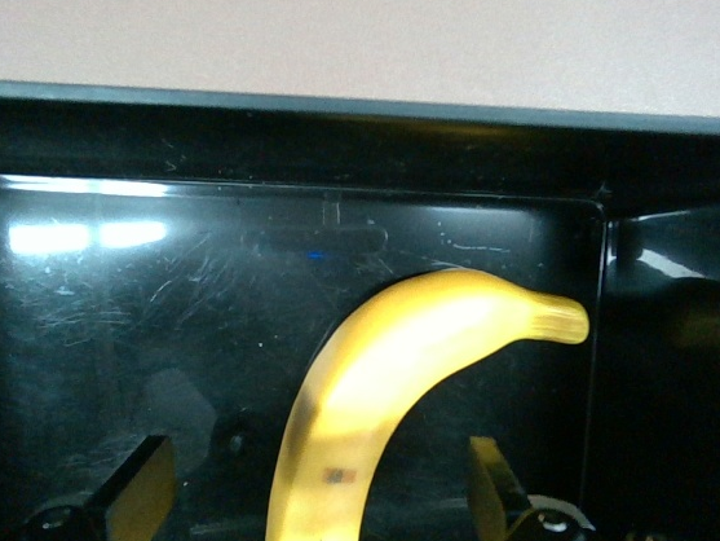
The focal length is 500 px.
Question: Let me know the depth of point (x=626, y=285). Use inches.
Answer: 7.8

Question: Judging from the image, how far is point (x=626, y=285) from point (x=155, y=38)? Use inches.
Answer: 8.2

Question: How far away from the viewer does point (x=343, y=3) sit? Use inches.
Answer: 7.8

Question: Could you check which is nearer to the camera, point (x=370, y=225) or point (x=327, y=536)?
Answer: point (x=327, y=536)

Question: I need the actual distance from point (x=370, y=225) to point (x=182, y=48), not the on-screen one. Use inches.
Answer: 4.0

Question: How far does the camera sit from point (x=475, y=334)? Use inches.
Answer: 7.0

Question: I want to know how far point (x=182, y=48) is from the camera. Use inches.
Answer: 7.8

